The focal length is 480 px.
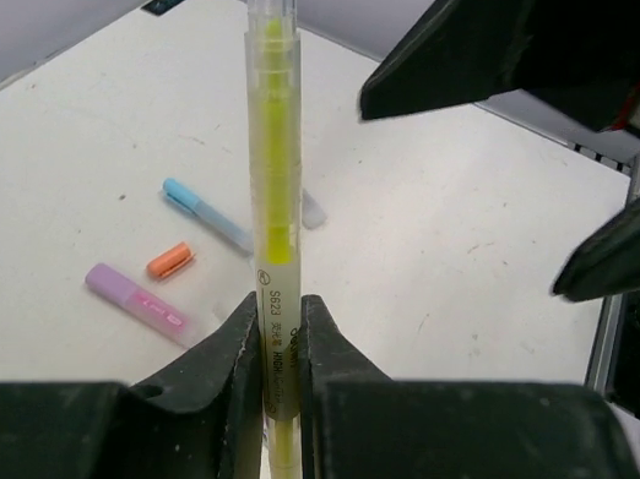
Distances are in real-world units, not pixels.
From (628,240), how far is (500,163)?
0.539m

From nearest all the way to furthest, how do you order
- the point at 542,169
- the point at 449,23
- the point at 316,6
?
the point at 449,23 < the point at 542,169 < the point at 316,6

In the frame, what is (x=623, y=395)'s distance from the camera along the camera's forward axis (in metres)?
0.445

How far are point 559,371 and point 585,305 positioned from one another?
0.089 m

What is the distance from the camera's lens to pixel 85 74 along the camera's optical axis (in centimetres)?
58.5

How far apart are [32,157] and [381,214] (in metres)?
0.379

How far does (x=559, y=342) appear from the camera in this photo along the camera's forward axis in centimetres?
47.2

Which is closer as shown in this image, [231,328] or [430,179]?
[231,328]

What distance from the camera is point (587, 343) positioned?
47.6 cm

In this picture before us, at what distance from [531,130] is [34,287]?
24.30 inches

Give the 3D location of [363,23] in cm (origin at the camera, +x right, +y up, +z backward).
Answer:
(6.4, 31.8, -71.7)

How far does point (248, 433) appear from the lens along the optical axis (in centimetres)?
9.4

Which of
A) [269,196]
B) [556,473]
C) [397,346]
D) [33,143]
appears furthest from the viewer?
[33,143]

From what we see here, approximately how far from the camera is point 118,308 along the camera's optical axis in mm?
420

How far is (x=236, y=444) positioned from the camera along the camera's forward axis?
7.9 centimetres

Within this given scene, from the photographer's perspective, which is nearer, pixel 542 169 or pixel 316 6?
pixel 542 169

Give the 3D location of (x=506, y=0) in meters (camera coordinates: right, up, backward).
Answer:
(0.061, 0.078, -0.161)

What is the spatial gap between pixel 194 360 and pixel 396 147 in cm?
53.5

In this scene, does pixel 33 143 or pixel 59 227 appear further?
pixel 33 143

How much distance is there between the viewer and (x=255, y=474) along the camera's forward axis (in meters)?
0.109

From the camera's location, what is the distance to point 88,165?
1.656 feet

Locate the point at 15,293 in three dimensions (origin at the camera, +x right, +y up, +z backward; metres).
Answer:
(-0.270, -0.048, -0.413)

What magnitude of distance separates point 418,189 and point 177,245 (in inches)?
10.96
